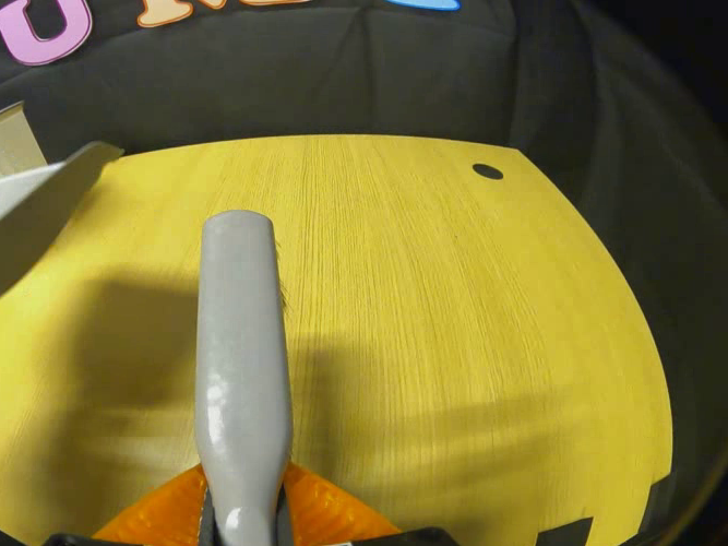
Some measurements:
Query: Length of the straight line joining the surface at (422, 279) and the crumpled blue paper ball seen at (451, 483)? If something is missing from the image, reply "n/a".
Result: n/a
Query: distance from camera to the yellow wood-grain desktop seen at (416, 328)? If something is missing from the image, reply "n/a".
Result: 27.1 centimeters
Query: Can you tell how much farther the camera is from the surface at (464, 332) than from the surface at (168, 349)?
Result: 3.7 centimeters
